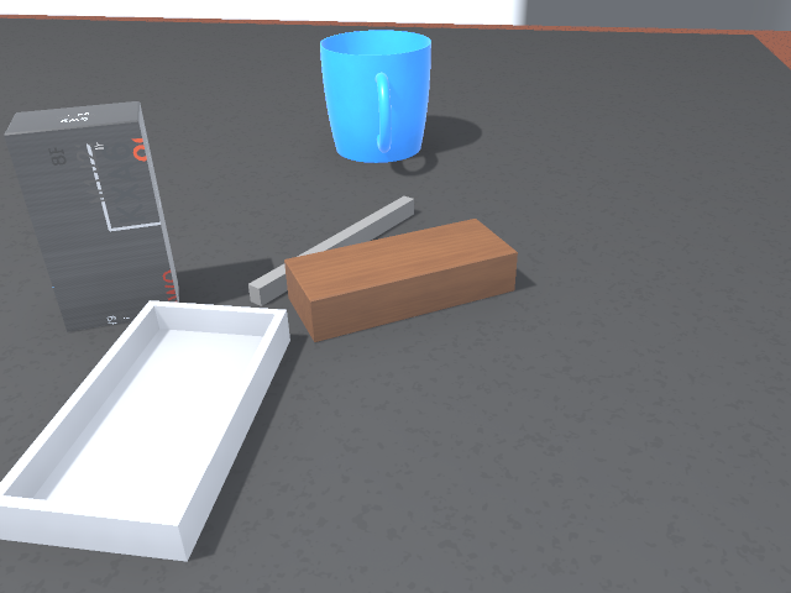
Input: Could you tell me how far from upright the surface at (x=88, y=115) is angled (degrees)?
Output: 90
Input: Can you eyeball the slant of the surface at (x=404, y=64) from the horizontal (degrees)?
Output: 89
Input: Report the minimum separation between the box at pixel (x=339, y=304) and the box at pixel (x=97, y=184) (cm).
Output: 6.7
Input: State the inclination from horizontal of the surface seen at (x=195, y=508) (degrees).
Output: 90
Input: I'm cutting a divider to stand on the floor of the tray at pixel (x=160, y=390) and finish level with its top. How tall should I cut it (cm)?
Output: 1.6
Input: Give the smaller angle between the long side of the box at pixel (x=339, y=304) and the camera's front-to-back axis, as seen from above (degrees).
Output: 67
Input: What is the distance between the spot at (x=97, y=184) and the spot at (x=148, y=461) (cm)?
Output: 15.6
